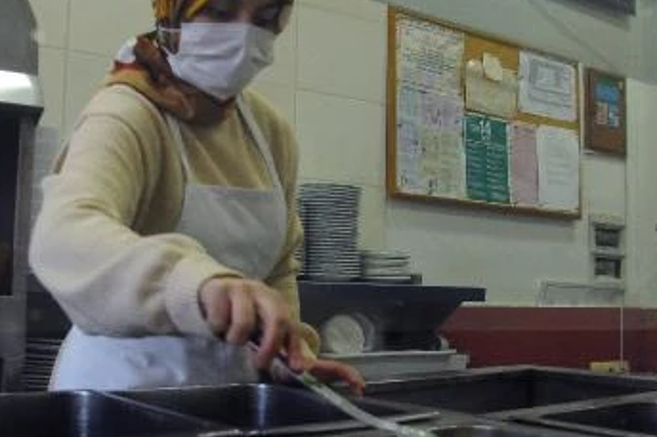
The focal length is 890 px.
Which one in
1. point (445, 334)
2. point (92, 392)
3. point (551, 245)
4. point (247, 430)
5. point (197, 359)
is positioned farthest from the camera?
point (551, 245)

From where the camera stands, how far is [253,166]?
208cm

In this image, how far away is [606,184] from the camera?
5.03 metres

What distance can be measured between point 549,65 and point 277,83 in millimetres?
1733

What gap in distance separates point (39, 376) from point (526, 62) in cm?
306

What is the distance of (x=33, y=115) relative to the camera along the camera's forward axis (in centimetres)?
254

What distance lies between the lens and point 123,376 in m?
1.81

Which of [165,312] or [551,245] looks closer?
[165,312]

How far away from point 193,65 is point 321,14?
6.97ft

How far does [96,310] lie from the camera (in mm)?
1446

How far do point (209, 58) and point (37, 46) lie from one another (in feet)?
3.78

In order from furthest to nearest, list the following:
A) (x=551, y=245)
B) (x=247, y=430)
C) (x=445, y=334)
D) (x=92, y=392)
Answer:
(x=551, y=245) → (x=445, y=334) → (x=92, y=392) → (x=247, y=430)

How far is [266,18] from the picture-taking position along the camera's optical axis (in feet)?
6.18

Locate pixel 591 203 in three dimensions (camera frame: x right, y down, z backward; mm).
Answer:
(1462, -84, -4942)

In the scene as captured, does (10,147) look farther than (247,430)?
Yes

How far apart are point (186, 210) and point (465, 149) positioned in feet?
8.51

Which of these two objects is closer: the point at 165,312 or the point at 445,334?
the point at 165,312

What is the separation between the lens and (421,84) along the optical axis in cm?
420

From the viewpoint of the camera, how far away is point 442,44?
14.0 ft

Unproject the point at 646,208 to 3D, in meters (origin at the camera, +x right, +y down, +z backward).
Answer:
(1.87, -0.06, -5.22)

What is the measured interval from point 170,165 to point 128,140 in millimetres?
160

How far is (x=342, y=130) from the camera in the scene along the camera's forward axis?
392 cm

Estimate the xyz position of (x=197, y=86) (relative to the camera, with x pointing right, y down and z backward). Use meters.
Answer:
(-0.28, -0.28, -1.91)
